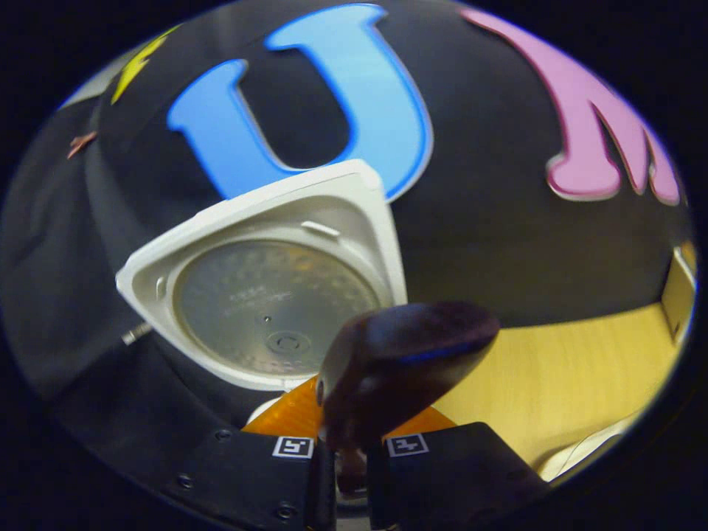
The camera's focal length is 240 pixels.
<question>Estimate the distance from the camera to pixel (x=186, y=411).
[a] 760 millimeters [b] 403 millimeters</question>
<answer>b</answer>
<question>what depth is pixel (x=245, y=115) at
[a] 283 millimeters [b] 167 millimeters [c] 99 millimeters [d] 58 millimeters</question>
<answer>b</answer>
<question>Next: pixel (x=304, y=242) or pixel (x=493, y=157), which is closer to the camera?
[a] pixel (x=493, y=157) [b] pixel (x=304, y=242)</question>
<answer>b</answer>
<question>What's the depth of pixel (x=291, y=233) in this frame?
[a] 65 millimeters [b] 91 millimeters [c] 128 millimeters</question>
<answer>c</answer>
<question>Pixel (x=202, y=236) is how far from the camera?
[a] 110 millimeters [b] 197 millimeters</question>
<answer>a</answer>
<question>What is the distance between the camera and pixel (x=198, y=137)?
[a] 353 millimeters [b] 185 millimeters [c] 97 millimeters [d] 672 millimeters</question>
<answer>b</answer>
<question>How much distance lies between pixel (x=291, y=233) and pixel (x=304, y=242), point to point?</question>
<answer>10 millimeters</answer>
